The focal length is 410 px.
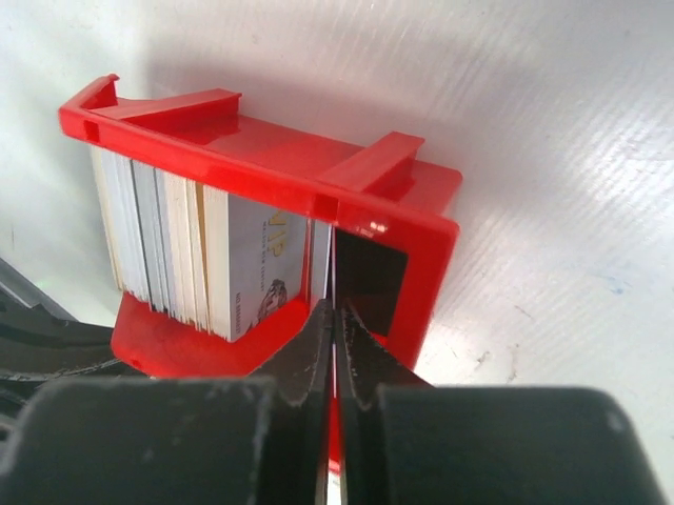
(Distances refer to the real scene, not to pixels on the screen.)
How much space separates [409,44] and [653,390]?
175mm

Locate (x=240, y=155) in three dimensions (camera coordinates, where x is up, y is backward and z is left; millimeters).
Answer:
(34, -149, 33)

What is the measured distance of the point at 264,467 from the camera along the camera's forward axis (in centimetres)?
3.3

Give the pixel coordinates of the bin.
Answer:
[264, 158]

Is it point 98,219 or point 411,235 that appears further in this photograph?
point 98,219

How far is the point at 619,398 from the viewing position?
0.18 m

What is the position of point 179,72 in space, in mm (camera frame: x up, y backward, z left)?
(90, -210, 77)

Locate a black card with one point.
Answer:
(368, 284)

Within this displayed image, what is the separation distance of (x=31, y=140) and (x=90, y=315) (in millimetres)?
154

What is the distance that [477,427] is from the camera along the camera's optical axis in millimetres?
33

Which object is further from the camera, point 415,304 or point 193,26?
point 193,26

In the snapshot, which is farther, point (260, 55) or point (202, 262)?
point (260, 55)

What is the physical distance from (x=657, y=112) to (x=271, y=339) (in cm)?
17.4

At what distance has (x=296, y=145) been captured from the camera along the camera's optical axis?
170mm

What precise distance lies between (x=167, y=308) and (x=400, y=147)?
0.407 feet

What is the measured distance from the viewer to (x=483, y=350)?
200 millimetres

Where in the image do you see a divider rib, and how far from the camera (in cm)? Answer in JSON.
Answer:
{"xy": [379, 158], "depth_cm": 14.0}

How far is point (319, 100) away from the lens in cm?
18.4

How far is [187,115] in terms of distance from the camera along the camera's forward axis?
168 millimetres

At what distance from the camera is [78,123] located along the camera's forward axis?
5.49 inches
